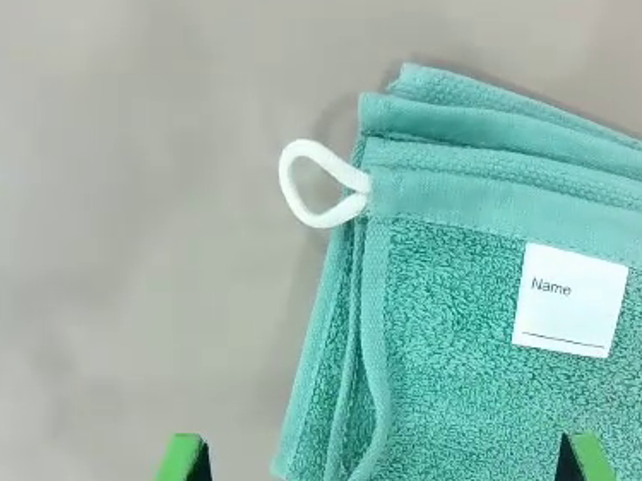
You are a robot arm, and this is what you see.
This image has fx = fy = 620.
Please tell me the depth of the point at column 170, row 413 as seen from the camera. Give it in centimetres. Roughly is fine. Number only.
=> 26
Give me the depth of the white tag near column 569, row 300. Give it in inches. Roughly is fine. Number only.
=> 7
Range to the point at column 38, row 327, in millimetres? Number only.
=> 270
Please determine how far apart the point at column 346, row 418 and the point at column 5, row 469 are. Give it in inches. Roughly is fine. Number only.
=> 9
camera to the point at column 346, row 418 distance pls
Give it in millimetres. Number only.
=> 206
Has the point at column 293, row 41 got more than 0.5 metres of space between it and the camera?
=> nope
